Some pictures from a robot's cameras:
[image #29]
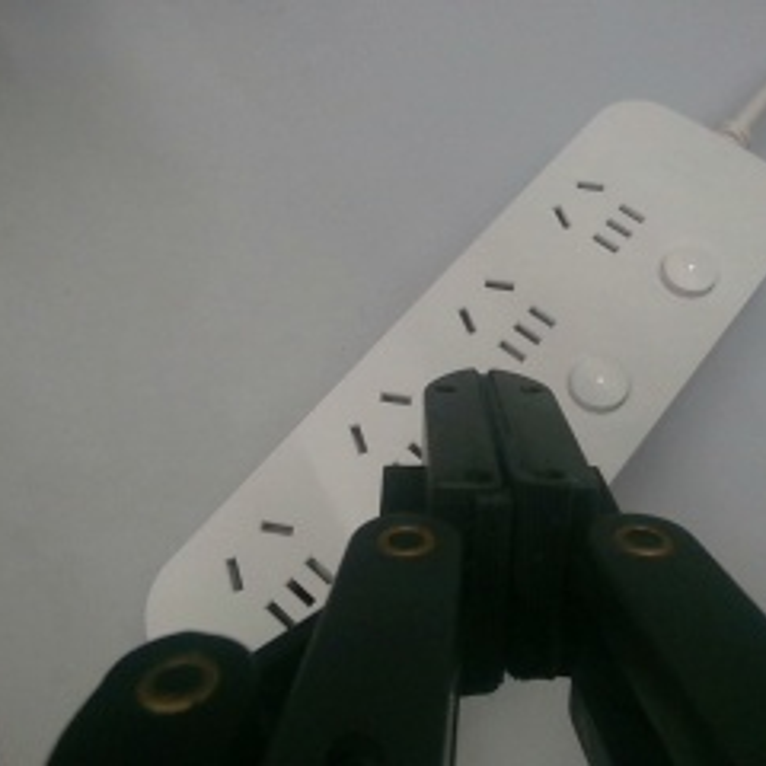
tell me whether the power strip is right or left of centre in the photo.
right

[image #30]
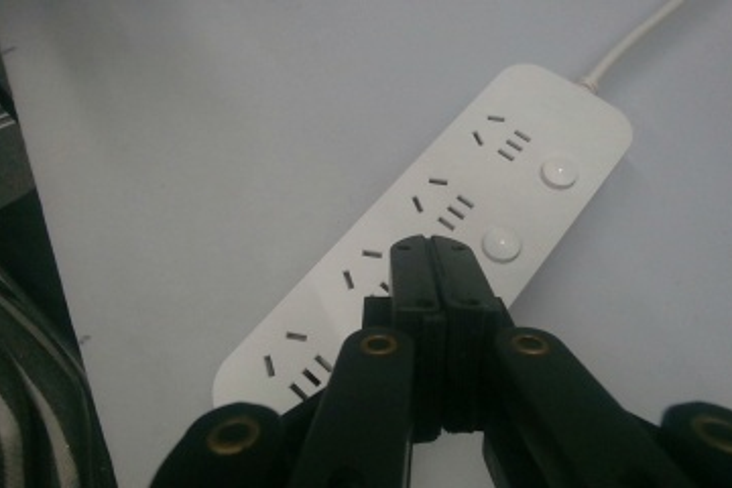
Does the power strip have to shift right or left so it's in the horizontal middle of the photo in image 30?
left

